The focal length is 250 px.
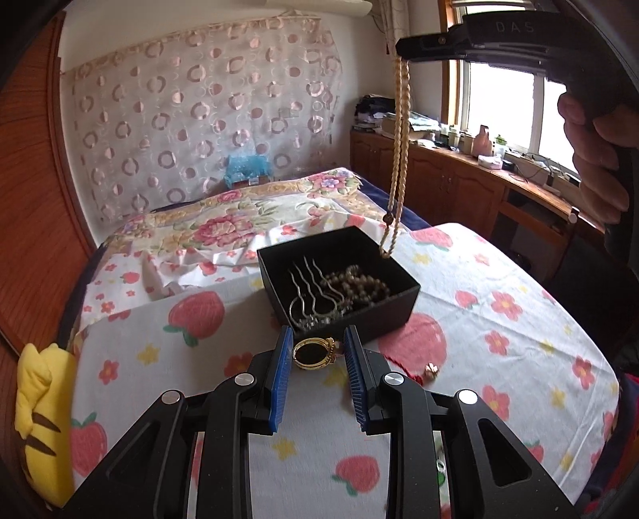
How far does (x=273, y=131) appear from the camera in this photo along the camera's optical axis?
5.783 feet

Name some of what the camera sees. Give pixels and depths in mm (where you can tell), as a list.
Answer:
- strawberry-print cloth [499,319]: 246 mm
- silver wavy hair comb [315,291]: 275 mm
- gold ring [313,353]
- black box [339,287]: 271 mm
- cream bead strand [401,159]

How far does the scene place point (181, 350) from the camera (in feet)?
0.746

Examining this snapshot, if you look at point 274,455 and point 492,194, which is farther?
point 492,194

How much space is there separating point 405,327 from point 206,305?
0.774 ft

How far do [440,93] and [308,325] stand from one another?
2.087 meters

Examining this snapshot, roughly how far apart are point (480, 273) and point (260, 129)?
6.431 ft

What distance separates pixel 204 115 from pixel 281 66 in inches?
28.44

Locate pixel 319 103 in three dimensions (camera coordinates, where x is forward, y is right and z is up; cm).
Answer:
(171.8, 0.5, 140.6)

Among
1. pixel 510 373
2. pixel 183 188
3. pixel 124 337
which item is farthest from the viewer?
pixel 183 188

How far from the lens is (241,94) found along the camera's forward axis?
1469 mm

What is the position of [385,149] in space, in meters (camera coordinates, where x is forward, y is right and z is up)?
(1.714, 0.523, 0.958)

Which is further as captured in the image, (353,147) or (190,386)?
(353,147)

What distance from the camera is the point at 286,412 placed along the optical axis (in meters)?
0.183

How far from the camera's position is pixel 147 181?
1.511 meters

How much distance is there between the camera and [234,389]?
70 millimetres

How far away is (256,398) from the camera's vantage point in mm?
72

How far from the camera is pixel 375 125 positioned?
179.0 centimetres
